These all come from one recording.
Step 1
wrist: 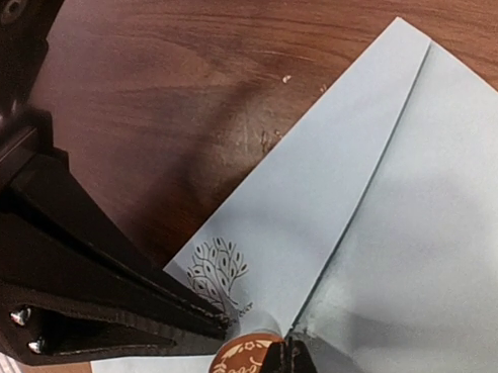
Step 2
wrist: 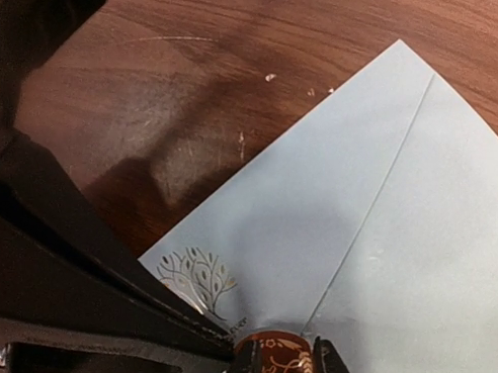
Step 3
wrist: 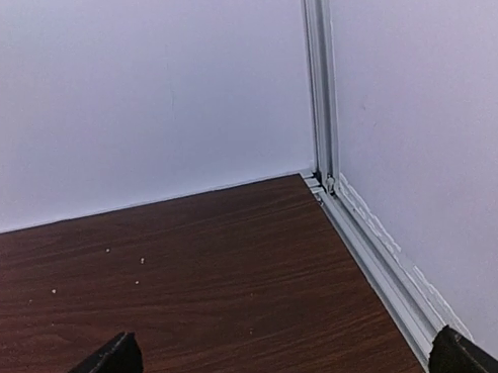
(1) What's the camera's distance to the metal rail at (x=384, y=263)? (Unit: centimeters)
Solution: Approximately 31.0 cm
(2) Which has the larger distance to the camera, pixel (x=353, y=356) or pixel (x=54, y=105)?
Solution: Pixel (x=54, y=105)
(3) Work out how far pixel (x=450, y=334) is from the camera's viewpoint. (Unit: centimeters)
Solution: Approximately 7.9 cm
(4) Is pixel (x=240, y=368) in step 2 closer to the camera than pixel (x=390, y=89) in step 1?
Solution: Yes
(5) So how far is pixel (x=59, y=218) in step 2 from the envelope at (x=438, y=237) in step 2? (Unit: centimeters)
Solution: Approximately 10.3 cm
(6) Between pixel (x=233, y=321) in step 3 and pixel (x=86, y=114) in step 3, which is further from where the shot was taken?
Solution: Pixel (x=86, y=114) in step 3
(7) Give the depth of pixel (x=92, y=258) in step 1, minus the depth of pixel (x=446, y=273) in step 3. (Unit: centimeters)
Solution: -16.2 cm
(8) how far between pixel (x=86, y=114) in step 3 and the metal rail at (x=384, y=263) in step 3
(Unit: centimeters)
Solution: Approximately 42.1 cm
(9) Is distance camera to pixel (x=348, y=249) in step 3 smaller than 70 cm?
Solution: Yes
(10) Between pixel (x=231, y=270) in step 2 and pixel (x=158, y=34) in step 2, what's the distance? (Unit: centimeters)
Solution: Approximately 10.0 cm
